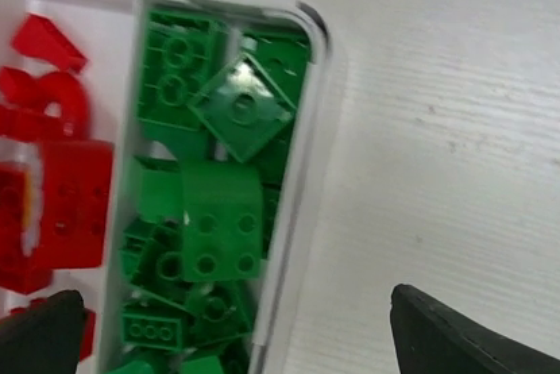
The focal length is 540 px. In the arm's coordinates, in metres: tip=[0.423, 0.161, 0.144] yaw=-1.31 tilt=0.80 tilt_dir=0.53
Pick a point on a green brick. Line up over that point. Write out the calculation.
Green brick: at (220, 227)
Spot straight below the gripper: (289, 259)
Gap right in the image ≈ -0.025 m
Gap up in the image ≈ 0.014 m
Image right, in the arm's axes = (cos(yaw), sin(yaw)) = (cos(-1.31), sin(-1.31)) = (0.258, -0.966)
Image up, in the arm's axes = (-sin(yaw), cos(yaw)) = (0.966, 0.258)
Move = gap right × image right + gap up × image up = -0.025 × (0.258, -0.966) + 0.014 × (0.966, 0.258) = (0.007, 0.028) m
Goal = tip + move = (0.423, 0.161) + (0.007, 0.028) = (0.430, 0.189) m
Distance to move = √(0.007² + 0.028²) = 0.029 m
Already lined up (within 0.02 m)? 0.029 ≥ 0.02, so no
